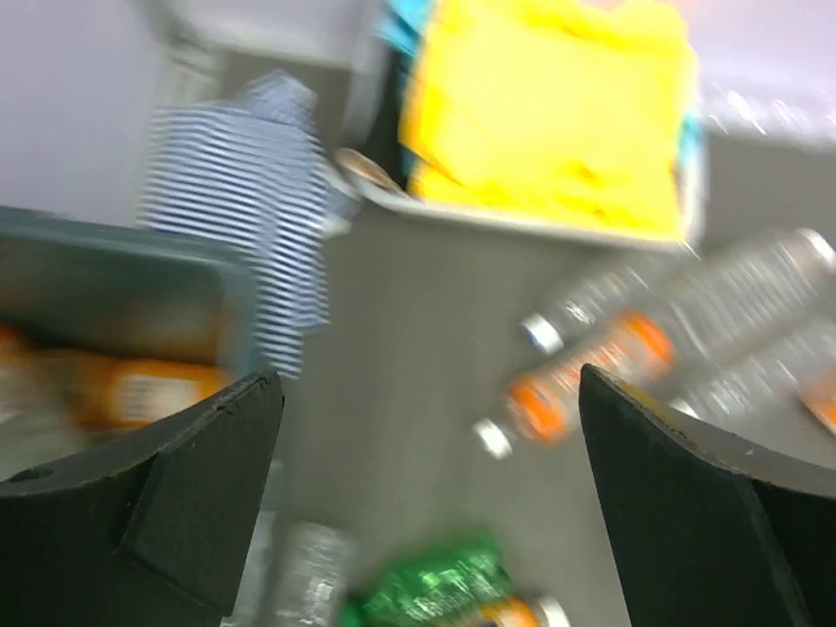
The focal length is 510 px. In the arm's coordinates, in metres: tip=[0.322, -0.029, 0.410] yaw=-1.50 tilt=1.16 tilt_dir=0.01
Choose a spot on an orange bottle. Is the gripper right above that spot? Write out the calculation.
Orange bottle: pixel (131, 392)
Going straight down, the gripper lands at: (379, 439)
Error right in the image ≈ -0.193 m
Error up in the image ≈ 0.026 m
Image right, in the arm's axes = (cos(yaw), sin(yaw)) = (cos(-1.50), sin(-1.50)) = (0.071, -0.997)
Image up, in the arm's axes = (-sin(yaw), cos(yaw)) = (0.997, 0.071)
Move = error right * image right + error up * image up = -0.193 * (0.071, -0.997) + 0.026 * (0.997, 0.071) = (0.012, 0.194) m
New position = tip + move = (0.322, -0.029) + (0.012, 0.194) = (0.334, 0.165) m
Distance to move = sqrt(0.012^2 + 0.194^2) = 0.194 m
Lined up (within 0.02 m)? 0.194 >= 0.02, so no
